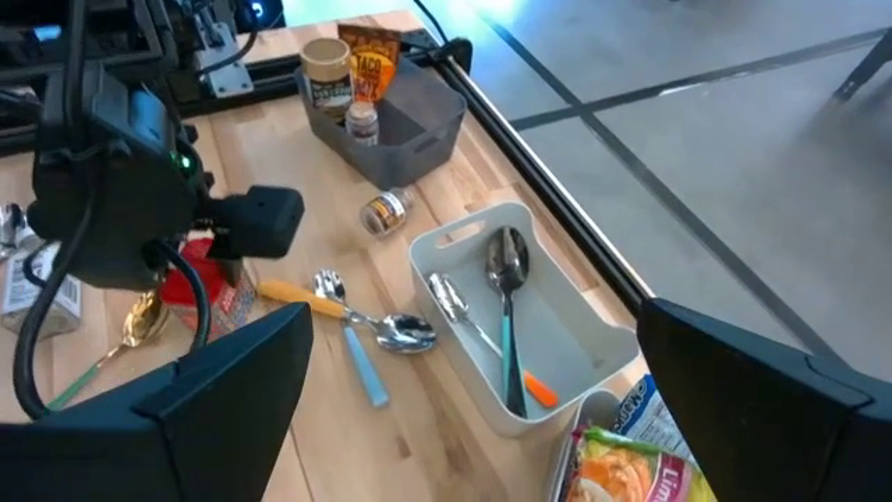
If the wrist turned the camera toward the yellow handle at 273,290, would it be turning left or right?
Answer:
left
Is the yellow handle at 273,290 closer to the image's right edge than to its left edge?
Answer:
no
